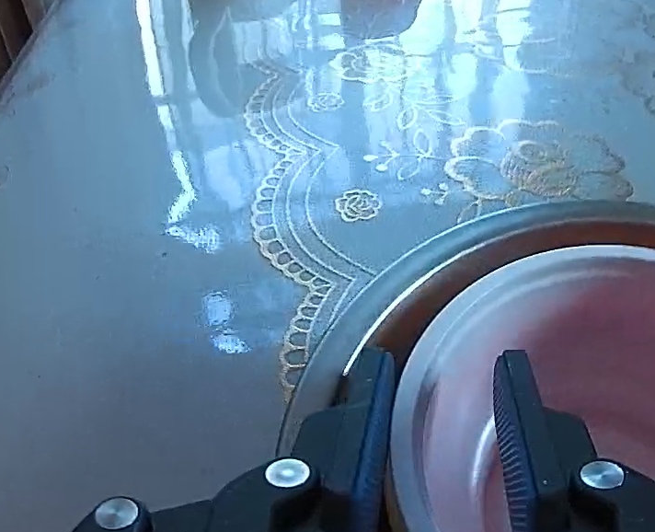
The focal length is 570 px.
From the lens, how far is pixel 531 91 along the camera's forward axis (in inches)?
12.19

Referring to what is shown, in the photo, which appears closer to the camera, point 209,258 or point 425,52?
point 209,258

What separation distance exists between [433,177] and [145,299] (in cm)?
14.2

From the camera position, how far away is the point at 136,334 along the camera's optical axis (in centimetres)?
21.4

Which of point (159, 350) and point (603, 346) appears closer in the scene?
point (603, 346)

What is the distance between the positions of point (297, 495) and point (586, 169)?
0.24 m

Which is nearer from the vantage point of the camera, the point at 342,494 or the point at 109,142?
the point at 342,494

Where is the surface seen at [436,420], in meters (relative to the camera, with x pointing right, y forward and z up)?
(0.023, 0.117, -0.034)

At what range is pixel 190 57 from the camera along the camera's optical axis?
14.87 inches

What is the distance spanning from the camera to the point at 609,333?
0.14 metres

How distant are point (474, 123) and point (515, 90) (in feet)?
0.15

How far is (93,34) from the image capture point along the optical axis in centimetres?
43.6

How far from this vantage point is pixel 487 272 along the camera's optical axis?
14.6 cm

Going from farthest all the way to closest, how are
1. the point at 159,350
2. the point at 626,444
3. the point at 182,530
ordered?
the point at 159,350 > the point at 626,444 > the point at 182,530

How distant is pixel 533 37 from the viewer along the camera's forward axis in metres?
0.36

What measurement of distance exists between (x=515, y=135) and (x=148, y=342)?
207 millimetres

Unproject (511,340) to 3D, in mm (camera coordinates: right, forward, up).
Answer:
(45, 135, -19)

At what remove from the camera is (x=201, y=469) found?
0.570ft

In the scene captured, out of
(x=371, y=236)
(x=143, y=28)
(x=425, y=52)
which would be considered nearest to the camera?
(x=371, y=236)

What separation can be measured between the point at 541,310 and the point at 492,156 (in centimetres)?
15.0

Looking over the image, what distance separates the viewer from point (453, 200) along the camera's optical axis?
24.8cm

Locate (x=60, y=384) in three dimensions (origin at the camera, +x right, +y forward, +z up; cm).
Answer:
(-10.6, 20.0, -4.7)

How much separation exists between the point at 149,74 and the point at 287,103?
4.77 inches
